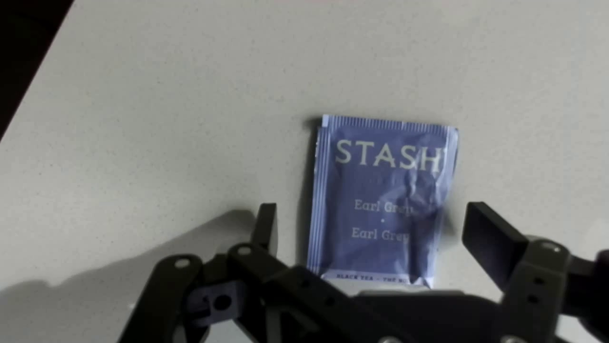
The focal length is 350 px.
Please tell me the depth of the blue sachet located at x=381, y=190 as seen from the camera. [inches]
around 6.3 in

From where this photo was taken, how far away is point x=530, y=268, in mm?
around 97 mm

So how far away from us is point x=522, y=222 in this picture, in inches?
around 6.6 in

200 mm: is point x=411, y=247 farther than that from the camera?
no

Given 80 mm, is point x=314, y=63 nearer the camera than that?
no

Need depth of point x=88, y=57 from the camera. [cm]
around 15.7 cm

